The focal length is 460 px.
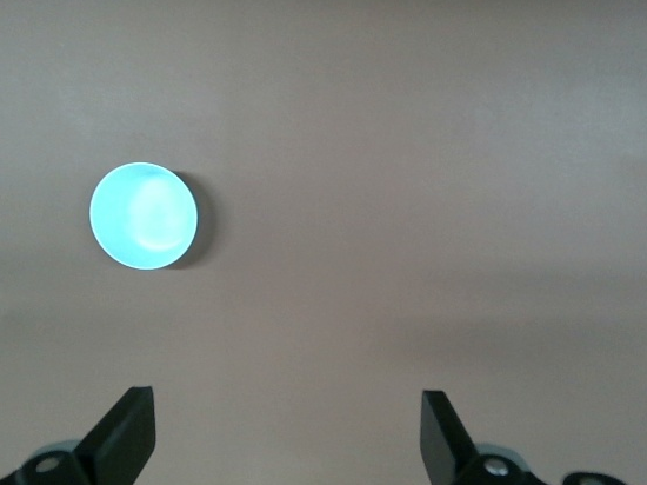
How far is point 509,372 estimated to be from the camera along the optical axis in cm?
56.8

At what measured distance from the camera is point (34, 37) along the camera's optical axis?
51.7cm

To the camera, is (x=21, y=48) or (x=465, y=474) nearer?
(x=465, y=474)

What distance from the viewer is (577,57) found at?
0.514 m

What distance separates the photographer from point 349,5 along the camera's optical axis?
50.9cm

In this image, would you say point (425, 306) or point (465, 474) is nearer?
point (465, 474)

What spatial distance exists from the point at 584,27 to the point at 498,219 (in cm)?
23.6

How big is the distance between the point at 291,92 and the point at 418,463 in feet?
1.605

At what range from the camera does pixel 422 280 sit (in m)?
0.553

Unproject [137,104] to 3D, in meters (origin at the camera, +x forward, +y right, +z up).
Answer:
(0.527, -0.218, 0.162)

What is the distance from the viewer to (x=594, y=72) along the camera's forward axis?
51.7 cm

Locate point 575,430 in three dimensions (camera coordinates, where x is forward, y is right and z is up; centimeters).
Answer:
(57.7, 32.0, -23.8)

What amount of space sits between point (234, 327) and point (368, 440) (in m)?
0.225

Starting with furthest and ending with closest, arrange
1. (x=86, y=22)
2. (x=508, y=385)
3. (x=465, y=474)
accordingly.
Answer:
1. (x=508, y=385)
2. (x=86, y=22)
3. (x=465, y=474)

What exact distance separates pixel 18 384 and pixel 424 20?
2.198 ft

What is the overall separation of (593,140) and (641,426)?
365 millimetres

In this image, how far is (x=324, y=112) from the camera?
527mm

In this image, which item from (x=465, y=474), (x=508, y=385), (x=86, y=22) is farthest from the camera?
(x=508, y=385)

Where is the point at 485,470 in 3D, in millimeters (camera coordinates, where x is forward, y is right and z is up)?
(104, 37, -52)

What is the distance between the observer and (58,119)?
1.740 feet

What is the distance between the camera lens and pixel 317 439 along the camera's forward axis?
0.585 metres

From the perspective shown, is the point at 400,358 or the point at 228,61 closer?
the point at 228,61

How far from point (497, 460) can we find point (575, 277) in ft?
1.698
